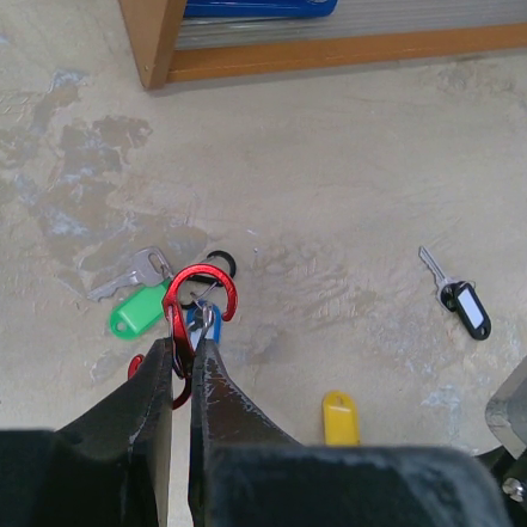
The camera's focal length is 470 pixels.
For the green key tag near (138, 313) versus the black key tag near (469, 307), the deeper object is the black key tag.
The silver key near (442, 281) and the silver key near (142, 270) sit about 22.5 centimetres from each other.
